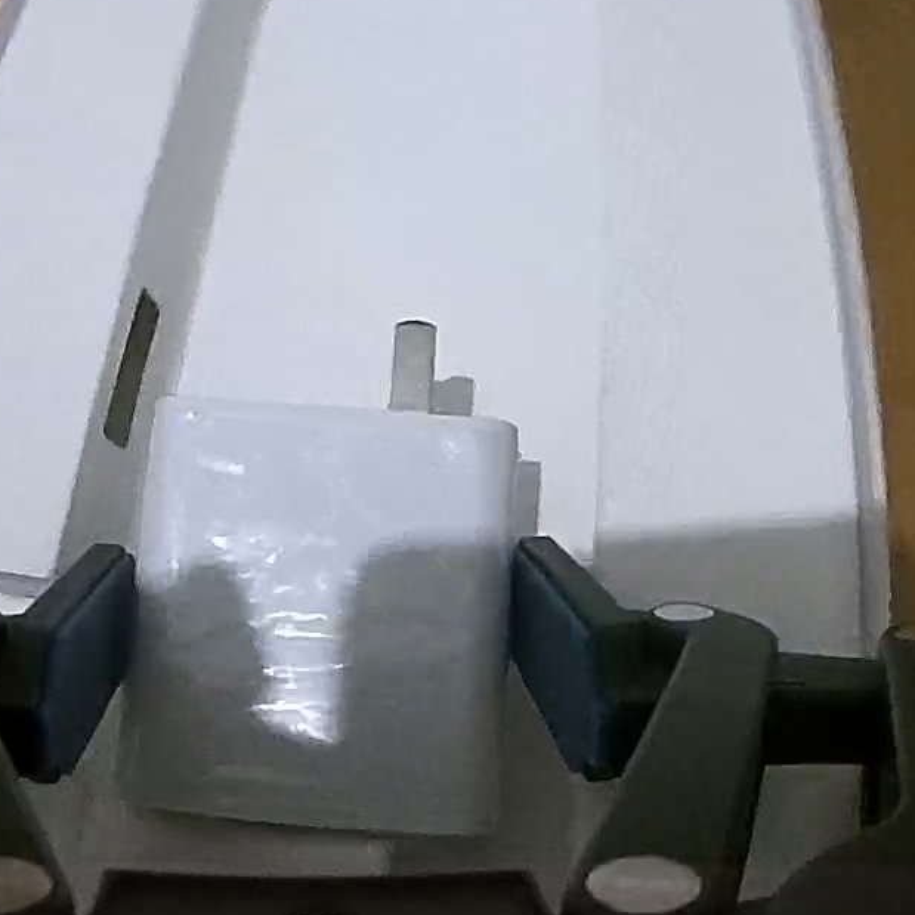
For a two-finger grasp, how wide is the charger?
4.4 centimetres.
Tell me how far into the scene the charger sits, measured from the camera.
12.7 centimetres.
